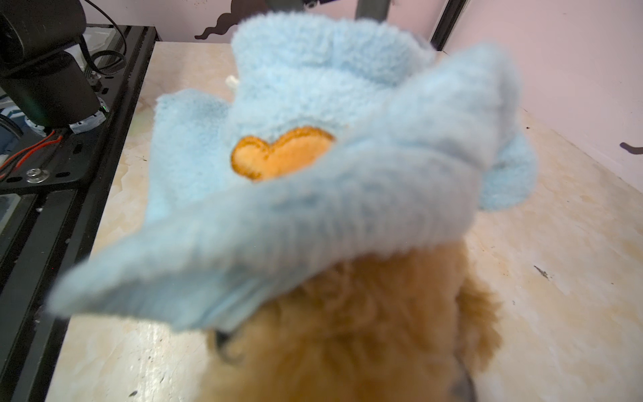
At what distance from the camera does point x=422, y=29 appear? That's 63.3 centimeters.
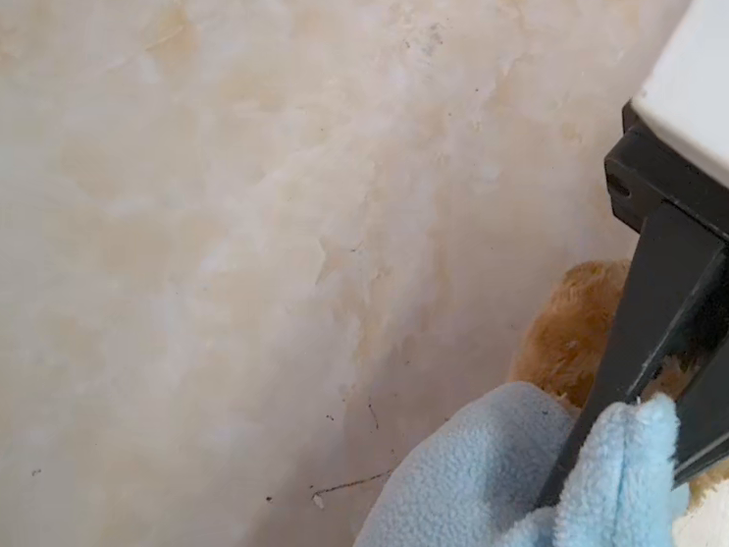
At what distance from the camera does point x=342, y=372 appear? That's 33.2 centimeters.
